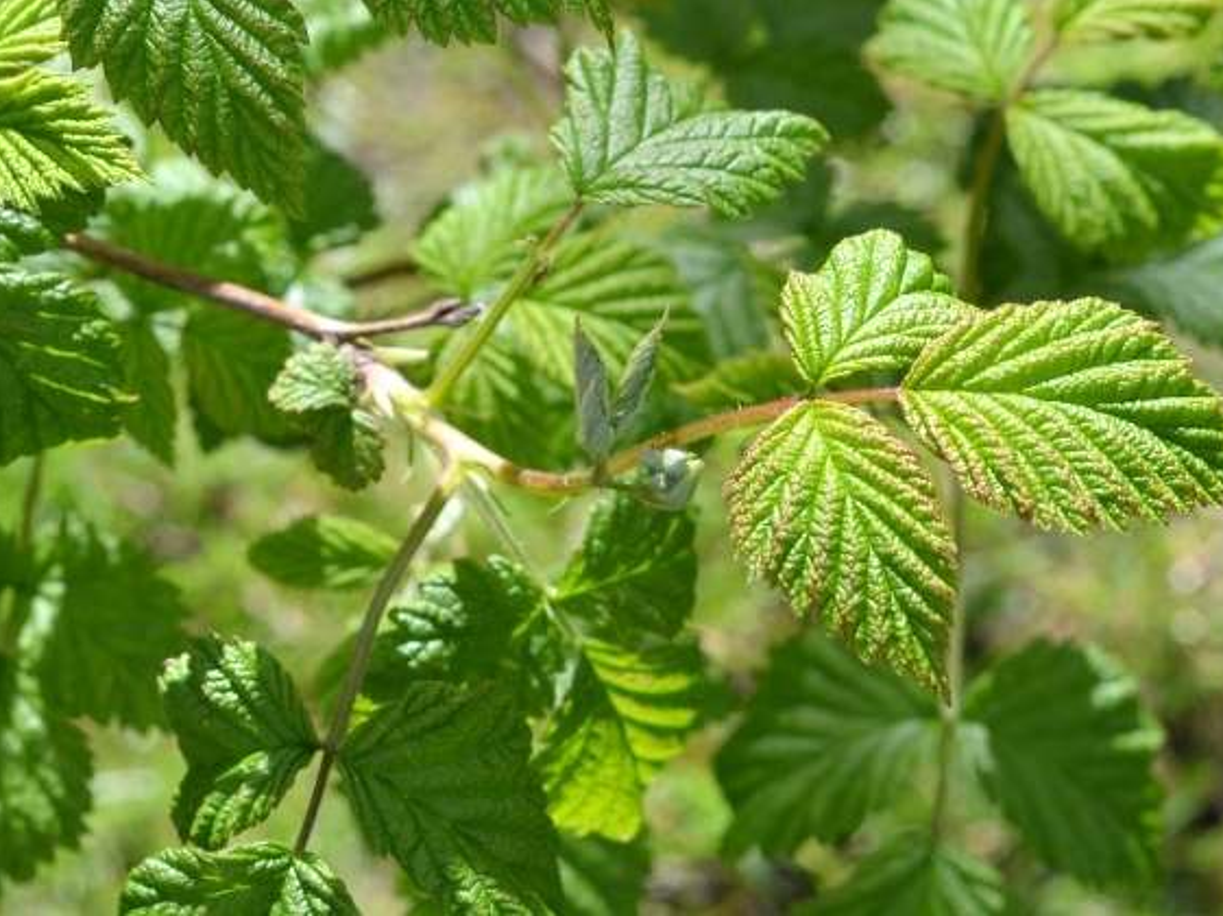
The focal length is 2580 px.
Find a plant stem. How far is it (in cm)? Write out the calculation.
Location: (365, 651)
Edges: (295, 851), (447, 467)
Span in the image = sqrt((447 - 295)^2 + (851 - 467)^2) = 413 px
True span ≈ 7.4 cm
Distance = focal length * true span / span in the image = 2580 * 7.4 / 413 = 46.2 cm
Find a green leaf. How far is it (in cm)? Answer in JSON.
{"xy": [1075, 417], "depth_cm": 42.9}
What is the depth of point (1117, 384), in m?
0.430
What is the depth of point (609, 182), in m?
0.476
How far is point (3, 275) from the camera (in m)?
0.465
